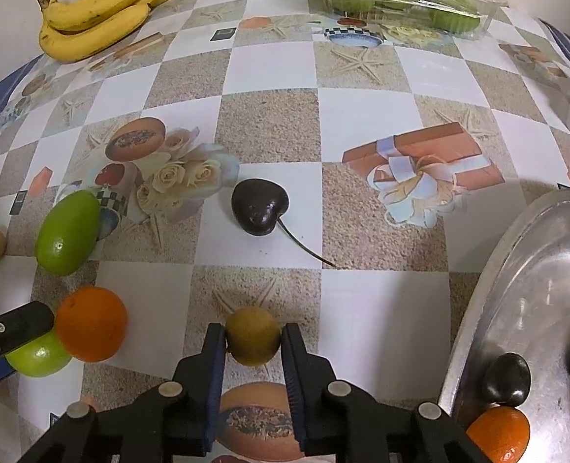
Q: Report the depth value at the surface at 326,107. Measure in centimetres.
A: About 18.5 cm.
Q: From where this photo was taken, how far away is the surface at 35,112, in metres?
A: About 0.249 m.
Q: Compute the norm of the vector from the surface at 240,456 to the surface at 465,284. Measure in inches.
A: About 5.6 in.
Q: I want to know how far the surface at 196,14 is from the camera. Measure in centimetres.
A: About 26.9 cm.
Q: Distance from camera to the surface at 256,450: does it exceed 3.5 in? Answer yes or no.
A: Yes.
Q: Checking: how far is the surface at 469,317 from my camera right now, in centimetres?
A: About 10.0 cm.
